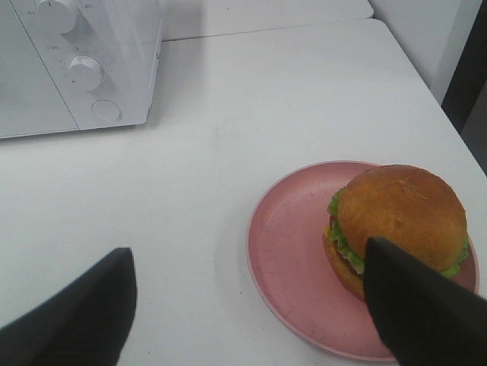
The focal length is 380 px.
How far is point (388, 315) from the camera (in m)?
0.10
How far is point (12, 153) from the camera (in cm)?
53.3
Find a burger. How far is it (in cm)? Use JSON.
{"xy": [400, 216], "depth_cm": 26.4}
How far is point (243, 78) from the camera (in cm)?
61.1
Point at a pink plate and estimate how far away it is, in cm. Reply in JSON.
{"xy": [290, 259], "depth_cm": 37.8}
